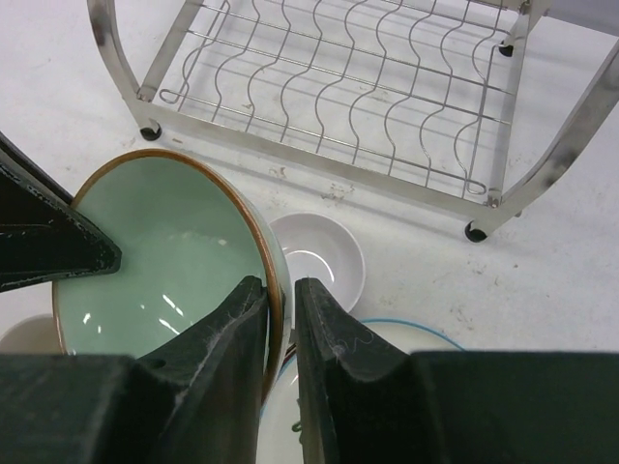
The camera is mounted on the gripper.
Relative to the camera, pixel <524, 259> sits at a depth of 46 centimetres.
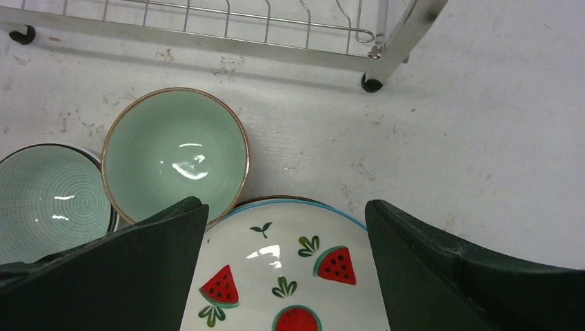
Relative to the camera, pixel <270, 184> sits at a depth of 31 centimetres.
